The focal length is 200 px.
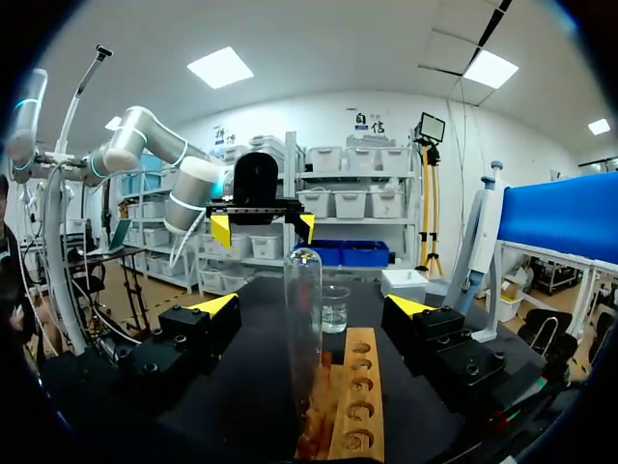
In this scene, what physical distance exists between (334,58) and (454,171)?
191.4 cm

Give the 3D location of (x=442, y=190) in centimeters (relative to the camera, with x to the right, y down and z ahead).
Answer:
(154.8, -41.4, 205.8)

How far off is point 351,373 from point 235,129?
10.104 ft

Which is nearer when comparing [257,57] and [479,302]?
[257,57]

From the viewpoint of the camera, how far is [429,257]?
5.584ft

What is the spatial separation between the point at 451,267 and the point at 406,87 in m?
2.340

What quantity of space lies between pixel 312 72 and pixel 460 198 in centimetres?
232.1

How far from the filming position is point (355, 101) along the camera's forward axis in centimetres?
222.3

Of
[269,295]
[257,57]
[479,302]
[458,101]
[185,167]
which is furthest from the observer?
[458,101]

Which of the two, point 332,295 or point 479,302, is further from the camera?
point 479,302

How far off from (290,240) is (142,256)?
106.07 inches

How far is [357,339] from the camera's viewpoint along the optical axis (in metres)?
0.207

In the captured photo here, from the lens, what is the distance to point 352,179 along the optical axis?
203.3 cm

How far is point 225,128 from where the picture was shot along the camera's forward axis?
258.7 cm

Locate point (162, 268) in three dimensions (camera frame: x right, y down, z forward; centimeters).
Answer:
(-222.0, 62.9, 236.0)

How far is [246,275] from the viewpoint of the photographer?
2039 millimetres

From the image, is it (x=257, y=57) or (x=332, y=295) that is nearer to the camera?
(x=332, y=295)

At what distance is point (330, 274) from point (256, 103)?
251.3cm

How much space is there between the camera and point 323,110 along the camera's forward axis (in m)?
2.310

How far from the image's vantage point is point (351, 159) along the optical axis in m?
1.786

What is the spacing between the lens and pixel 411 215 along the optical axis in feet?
6.426

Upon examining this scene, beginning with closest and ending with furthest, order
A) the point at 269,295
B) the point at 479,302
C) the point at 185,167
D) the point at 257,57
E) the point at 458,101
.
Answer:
1. the point at 185,167
2. the point at 269,295
3. the point at 257,57
4. the point at 479,302
5. the point at 458,101

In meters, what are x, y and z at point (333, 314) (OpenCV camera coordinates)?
(0.038, 0.167, 0.355)
